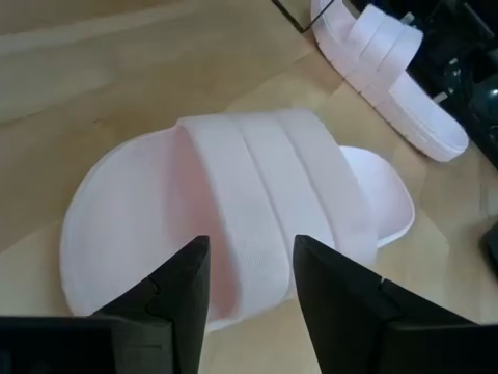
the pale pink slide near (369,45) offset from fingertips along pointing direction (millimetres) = 286
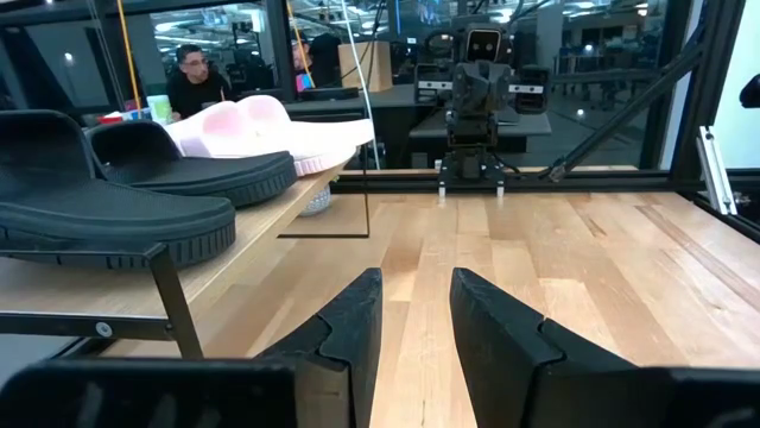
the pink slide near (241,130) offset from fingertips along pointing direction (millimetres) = 310
